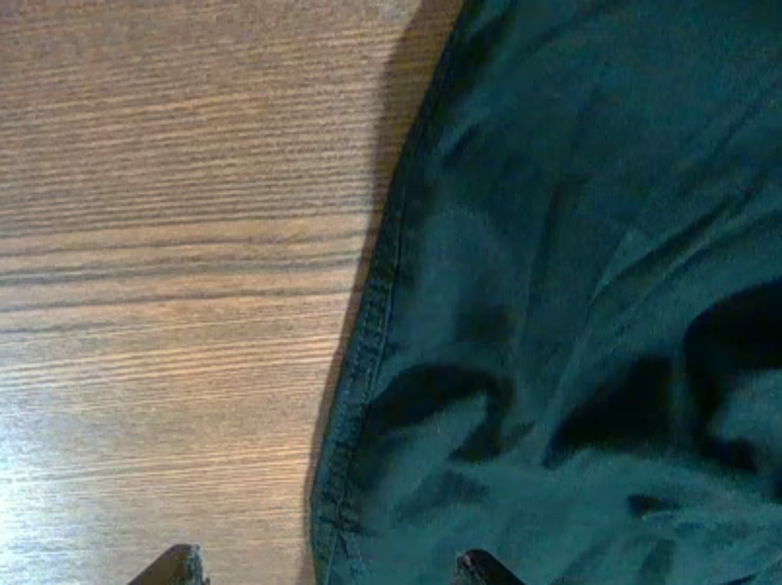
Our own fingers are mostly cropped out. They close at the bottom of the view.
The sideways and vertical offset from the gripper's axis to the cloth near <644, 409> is 0.114 metres to the right and 0.042 metres down.
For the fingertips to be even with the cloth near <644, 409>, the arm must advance 0.125 metres.
